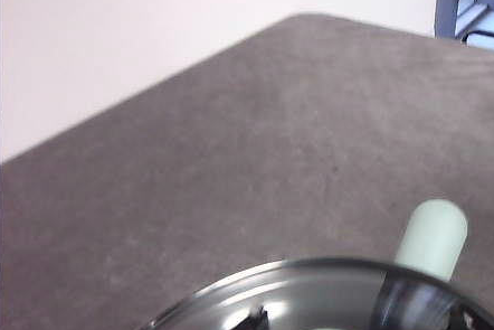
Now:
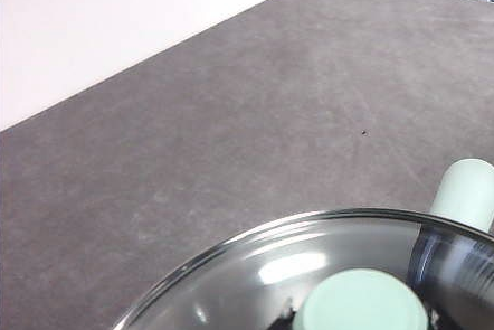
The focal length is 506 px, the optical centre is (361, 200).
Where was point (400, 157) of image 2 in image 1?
[370, 193]
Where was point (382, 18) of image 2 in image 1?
[351, 58]
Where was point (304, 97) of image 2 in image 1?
[276, 137]
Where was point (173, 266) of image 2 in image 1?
[145, 313]
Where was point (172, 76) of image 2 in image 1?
[145, 119]
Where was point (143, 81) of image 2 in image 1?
[116, 124]
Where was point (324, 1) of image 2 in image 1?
[295, 42]
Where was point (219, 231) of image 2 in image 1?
[192, 272]
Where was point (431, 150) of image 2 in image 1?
[401, 185]
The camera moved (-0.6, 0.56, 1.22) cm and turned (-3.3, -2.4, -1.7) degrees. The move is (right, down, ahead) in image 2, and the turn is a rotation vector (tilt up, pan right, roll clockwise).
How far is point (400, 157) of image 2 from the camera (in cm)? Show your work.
Same point in image 1: (370, 193)
Lens distortion: small
With the camera's turn undone = (370, 193) rotated by (3.3, 2.4, 1.7) degrees = (392, 164)
Disparity in x = 392 − 400 = -8 px, too small to triangulate
Depth by eye ≈ 45.7 cm
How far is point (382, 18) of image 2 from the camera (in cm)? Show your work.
Same point in image 1: (351, 58)
Lens distortion: small
With the camera's turn undone = (351, 58) rotated by (3.3, 2.4, 1.7) degrees = (377, 26)
Disparity in y = 26 − 18 = 8 px, too small to triangulate
Depth by eye ≈ 67.2 cm
